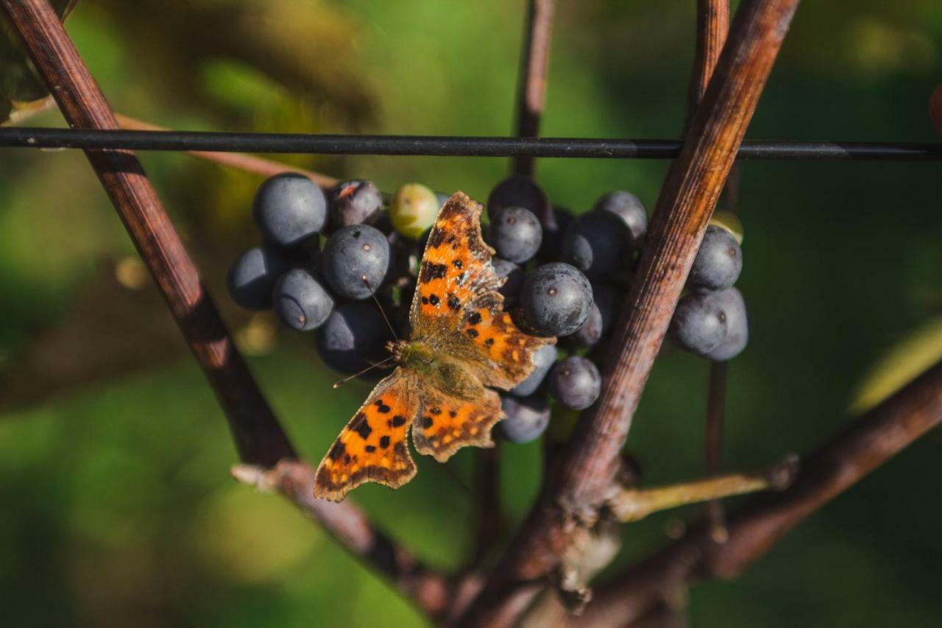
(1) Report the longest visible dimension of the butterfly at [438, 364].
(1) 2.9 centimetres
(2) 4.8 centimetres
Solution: (2) 4.8 centimetres
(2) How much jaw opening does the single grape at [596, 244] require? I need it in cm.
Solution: 1.0 centimetres.
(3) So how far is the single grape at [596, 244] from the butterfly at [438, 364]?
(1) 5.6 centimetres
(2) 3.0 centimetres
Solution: (2) 3.0 centimetres
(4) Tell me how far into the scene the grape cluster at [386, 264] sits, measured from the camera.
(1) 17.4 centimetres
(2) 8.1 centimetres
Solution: (1) 17.4 centimetres
